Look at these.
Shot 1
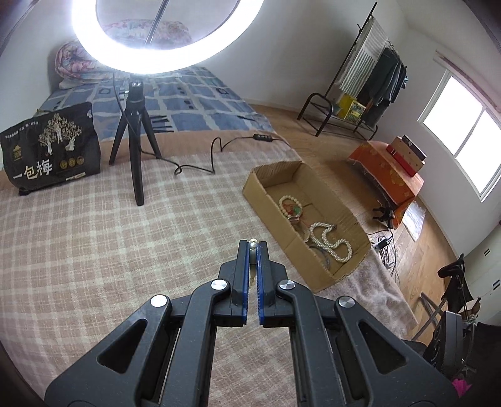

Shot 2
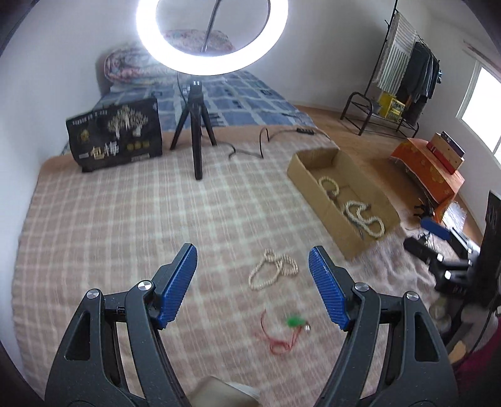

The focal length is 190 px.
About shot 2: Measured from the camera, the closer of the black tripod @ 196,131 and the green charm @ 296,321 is the green charm.
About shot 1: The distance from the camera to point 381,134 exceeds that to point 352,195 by 133 centimeters.
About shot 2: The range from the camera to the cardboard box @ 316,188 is 36 centimeters.
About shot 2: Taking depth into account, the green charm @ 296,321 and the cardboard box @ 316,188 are 24 centimeters apart.
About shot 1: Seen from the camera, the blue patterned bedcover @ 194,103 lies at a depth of 67 centimeters.
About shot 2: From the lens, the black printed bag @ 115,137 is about 34 centimeters away.
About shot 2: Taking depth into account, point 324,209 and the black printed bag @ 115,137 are 47 centimeters apart.
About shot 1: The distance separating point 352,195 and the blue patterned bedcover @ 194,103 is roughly 118 centimeters.
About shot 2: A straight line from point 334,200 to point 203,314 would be 34 centimeters long.
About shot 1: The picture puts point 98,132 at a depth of 38 centimeters.
